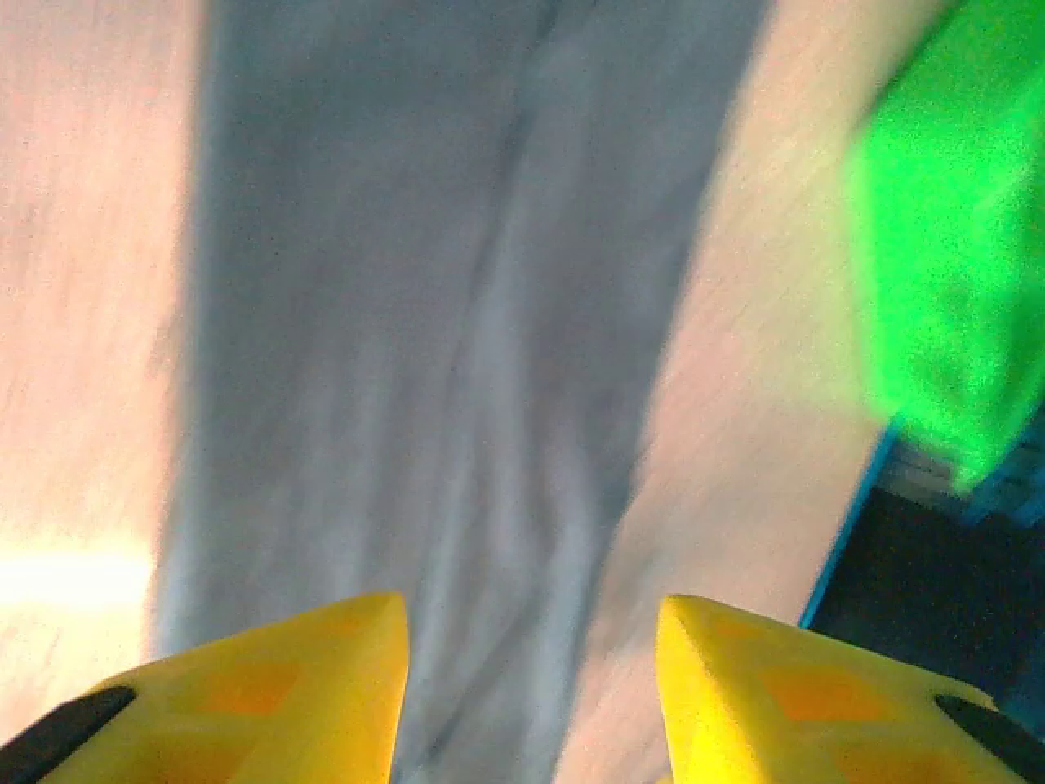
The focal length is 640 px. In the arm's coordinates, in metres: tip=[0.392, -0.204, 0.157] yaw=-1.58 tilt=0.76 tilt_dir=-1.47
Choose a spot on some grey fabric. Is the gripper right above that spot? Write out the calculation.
Grey fabric: at (448, 191)
Spot straight below the gripper: (211, 377)
Gap right in the picture ≈ 0.087 m
Gap up in the picture ≈ 0.047 m
Picture right, in the arm's axes = (cos(yaw), sin(yaw)) = (cos(-1.58), sin(-1.58)) = (-0.009, -1.000)
Picture up, in the arm's axes = (-sin(yaw), cos(yaw)) = (1.000, -0.009)
Move = gap right * picture right + gap up * picture up = 0.087 * (-0.009, -1.000) + 0.047 * (1.000, -0.009) = (0.046, -0.087) m
Goal = tip + move = (0.392, -0.204) + (0.046, -0.087) = (0.438, -0.291) m
Length of the move = sqrt(0.046^2 + (-0.087)^2) = 0.098 m
Lined up (within 0.02 m)? 0.098 >= 0.02, so no
